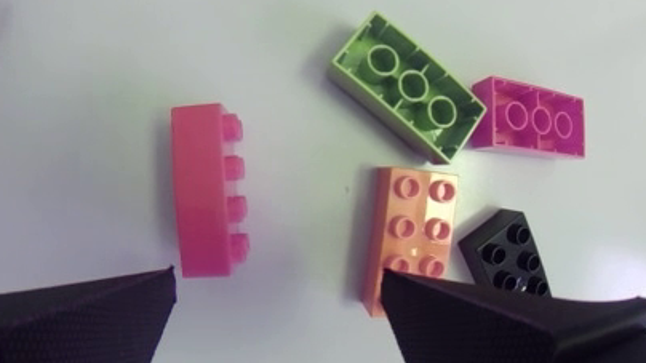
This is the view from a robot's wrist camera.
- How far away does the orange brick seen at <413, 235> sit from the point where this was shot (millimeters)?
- 141 mm
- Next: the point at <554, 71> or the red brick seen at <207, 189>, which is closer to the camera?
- the red brick seen at <207, 189>
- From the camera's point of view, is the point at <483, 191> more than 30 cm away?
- no
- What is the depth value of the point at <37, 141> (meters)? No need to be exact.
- 0.14 m
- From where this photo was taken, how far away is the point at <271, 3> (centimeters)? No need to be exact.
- 15 cm
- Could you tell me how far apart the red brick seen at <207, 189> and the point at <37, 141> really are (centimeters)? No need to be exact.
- 11 cm
